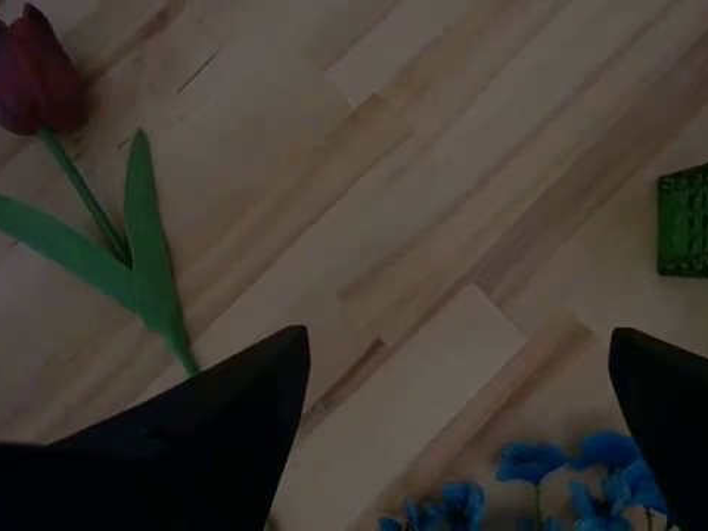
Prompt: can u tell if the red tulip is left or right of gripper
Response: left

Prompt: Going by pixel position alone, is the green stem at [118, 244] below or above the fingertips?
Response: above

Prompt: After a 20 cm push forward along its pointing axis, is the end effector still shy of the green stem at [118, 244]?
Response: no

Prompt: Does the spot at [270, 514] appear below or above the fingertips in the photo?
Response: below

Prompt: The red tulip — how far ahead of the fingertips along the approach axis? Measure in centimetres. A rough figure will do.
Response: 10

